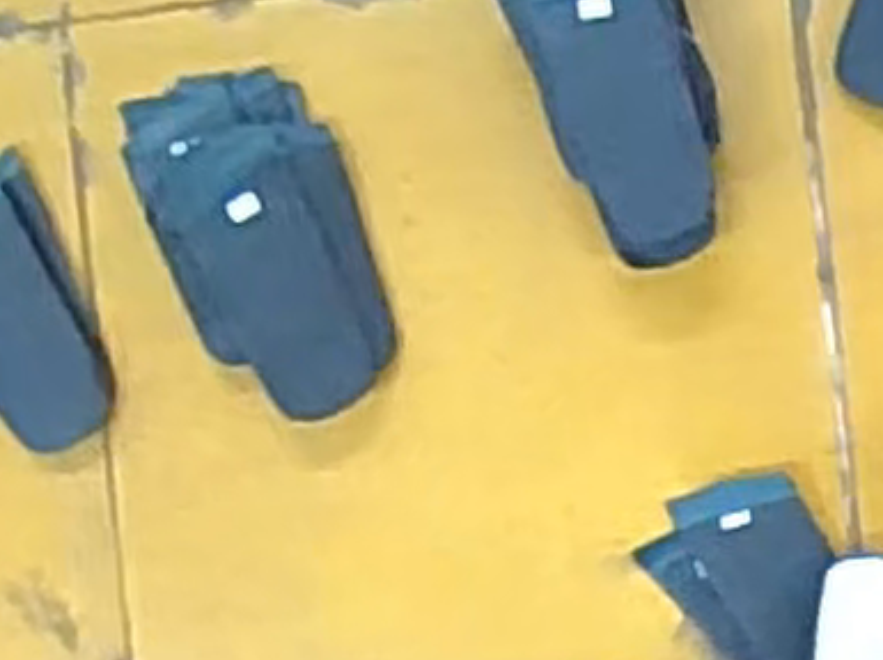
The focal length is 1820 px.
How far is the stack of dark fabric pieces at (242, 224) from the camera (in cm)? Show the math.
Endpoints: (202, 76), (334, 417)
Physical span ~ 9.8 cm
Span in pixels = sqrt((334 - 202)**2 + (417 - 76)**2) = 366 px
Distance = focal length * physical span / span in pixels = 1820 * 9.8 / 366 = 48.7 cm
